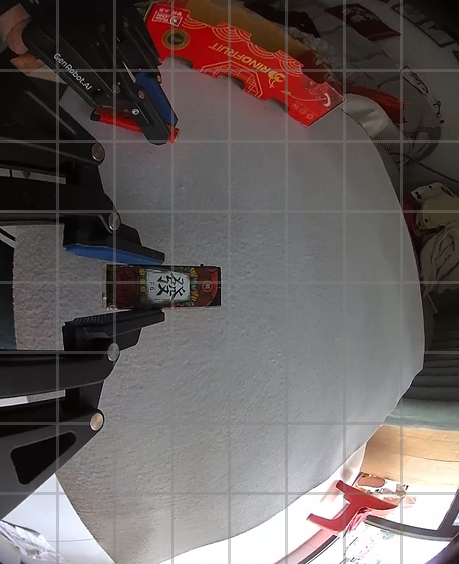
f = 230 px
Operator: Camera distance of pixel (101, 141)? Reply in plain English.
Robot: Roughly 14.0 centimeters.
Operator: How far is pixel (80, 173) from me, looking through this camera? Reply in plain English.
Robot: Its depth is about 6.1 centimeters.
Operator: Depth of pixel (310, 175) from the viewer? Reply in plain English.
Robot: Somewhere near 26.9 centimeters.
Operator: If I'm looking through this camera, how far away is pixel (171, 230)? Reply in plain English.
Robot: Its depth is about 16.1 centimeters.
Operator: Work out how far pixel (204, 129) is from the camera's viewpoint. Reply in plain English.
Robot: Its depth is about 19.5 centimeters.
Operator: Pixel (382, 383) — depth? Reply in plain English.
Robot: The camera is 30.2 centimeters from pixel (382, 383).
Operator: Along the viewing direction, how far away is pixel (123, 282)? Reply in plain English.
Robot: Roughly 10.8 centimeters.
